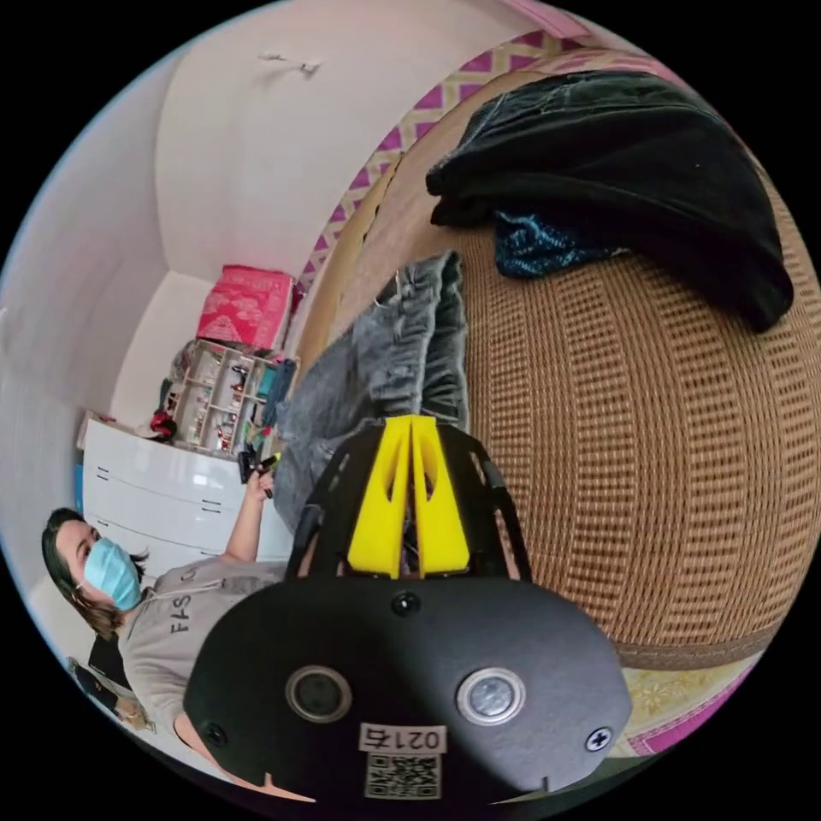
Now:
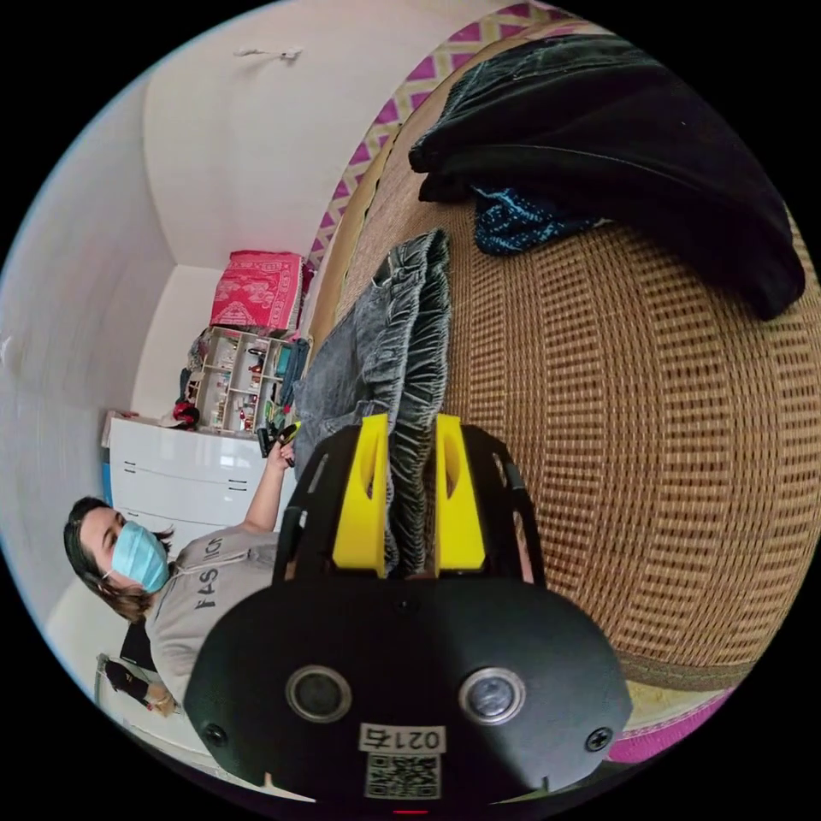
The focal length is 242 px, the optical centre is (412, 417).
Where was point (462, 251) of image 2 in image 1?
[476, 274]
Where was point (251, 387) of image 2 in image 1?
[231, 406]
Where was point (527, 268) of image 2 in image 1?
[547, 291]
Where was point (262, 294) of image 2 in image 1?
[251, 311]
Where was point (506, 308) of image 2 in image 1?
[528, 328]
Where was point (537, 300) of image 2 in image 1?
[560, 321]
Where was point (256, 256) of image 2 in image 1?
[248, 272]
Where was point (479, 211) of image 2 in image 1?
[499, 235]
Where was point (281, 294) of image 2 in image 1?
[269, 313]
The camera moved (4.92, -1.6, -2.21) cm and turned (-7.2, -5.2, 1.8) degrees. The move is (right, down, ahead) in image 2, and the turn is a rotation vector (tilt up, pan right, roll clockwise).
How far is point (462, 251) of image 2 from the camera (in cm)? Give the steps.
In image 1: (476, 274)
Lens distortion: too large to triangulate
Estimated depth ≈ 33.2 cm
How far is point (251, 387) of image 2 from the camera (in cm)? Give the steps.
In image 1: (231, 406)
Lens distortion: too large to triangulate
Estimated depth ≈ 298.3 cm
